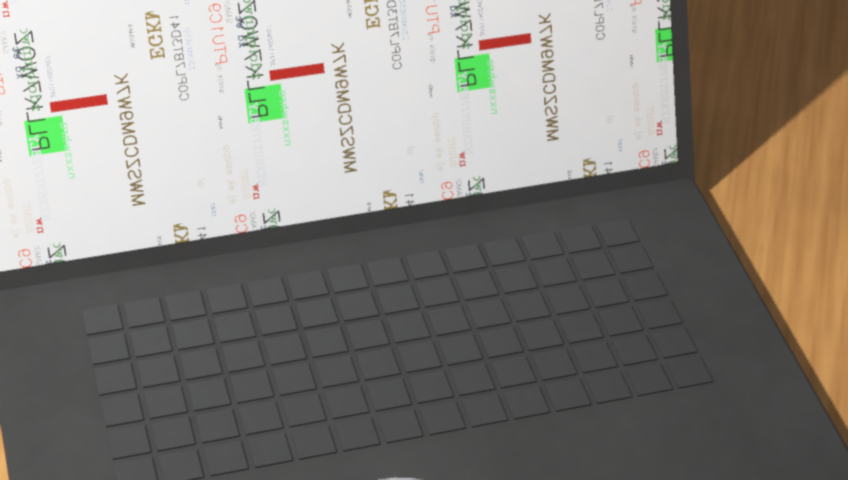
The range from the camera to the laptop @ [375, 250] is 92.5 cm.
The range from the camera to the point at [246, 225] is 91.9 cm.
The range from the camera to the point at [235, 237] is 92.0 cm.
